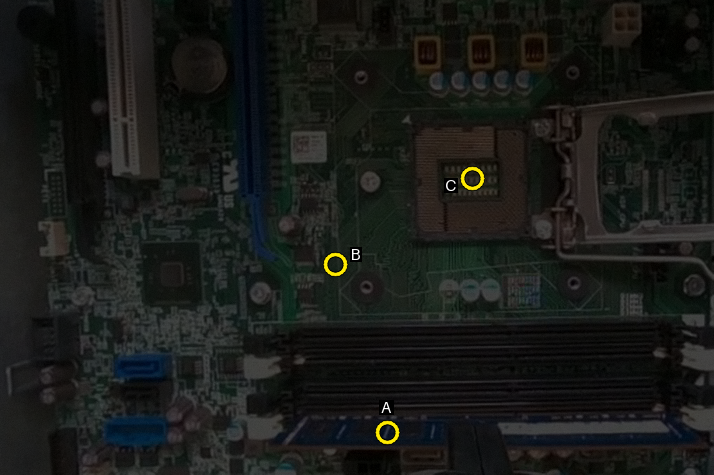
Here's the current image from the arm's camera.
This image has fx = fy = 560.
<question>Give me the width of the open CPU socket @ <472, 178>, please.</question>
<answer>I'd say 3.9 cm.</answer>
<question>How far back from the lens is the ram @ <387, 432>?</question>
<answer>19.0 cm from the camera.</answer>
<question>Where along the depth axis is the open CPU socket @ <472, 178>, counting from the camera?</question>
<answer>Depth: 19.8 cm.</answer>
